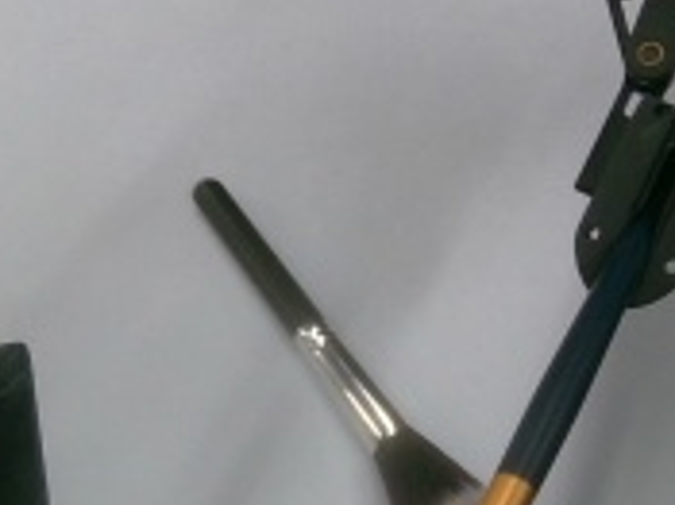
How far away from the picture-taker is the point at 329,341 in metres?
0.25

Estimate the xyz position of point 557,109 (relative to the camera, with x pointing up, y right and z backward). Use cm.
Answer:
(6.0, 9.3, -35.7)

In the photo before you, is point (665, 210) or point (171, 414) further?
point (171, 414)

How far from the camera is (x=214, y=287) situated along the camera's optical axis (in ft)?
0.90

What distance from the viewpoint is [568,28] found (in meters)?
0.40

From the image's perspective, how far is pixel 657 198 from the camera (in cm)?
16.8

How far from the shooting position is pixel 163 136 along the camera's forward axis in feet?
1.05

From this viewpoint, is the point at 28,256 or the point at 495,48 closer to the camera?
the point at 28,256

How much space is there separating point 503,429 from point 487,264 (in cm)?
6.7

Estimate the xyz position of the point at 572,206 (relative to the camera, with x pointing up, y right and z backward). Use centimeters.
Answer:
(1.7, 8.9, -31.9)

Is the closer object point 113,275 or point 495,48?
point 113,275

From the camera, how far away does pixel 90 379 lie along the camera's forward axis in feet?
0.81

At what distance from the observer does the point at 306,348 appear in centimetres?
25.4

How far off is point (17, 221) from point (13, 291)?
31 mm

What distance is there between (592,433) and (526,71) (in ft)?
0.59

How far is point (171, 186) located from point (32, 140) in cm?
5.6

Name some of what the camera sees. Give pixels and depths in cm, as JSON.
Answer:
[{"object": "flat makeup brush", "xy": [329, 360], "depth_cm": 25.0}]

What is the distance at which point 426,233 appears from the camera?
0.30m
